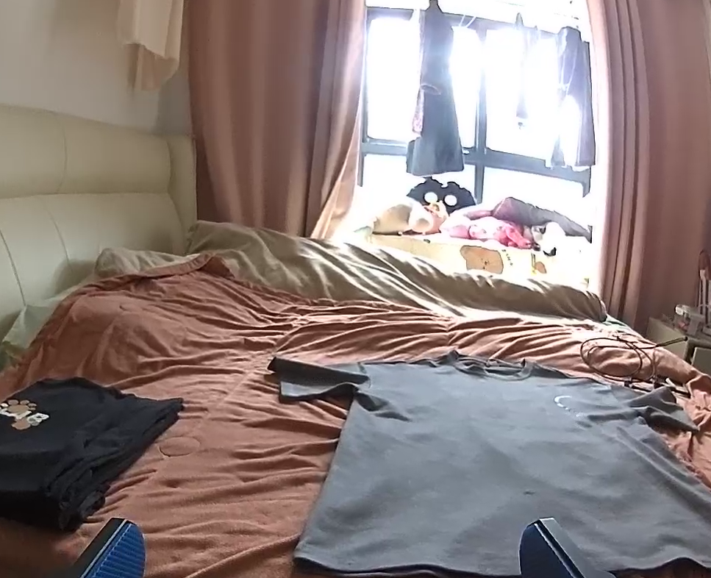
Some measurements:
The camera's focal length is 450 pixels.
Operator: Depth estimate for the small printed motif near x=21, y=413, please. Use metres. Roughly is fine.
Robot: 0.50 metres
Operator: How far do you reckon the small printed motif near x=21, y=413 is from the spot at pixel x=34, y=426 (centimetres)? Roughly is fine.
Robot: 6 centimetres
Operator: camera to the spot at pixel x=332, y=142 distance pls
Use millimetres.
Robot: 1651 millimetres
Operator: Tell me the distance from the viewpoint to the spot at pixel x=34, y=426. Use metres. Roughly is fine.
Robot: 0.47 metres
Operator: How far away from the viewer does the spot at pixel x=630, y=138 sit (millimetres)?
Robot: 1637 millimetres
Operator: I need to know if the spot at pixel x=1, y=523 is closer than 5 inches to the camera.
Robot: no
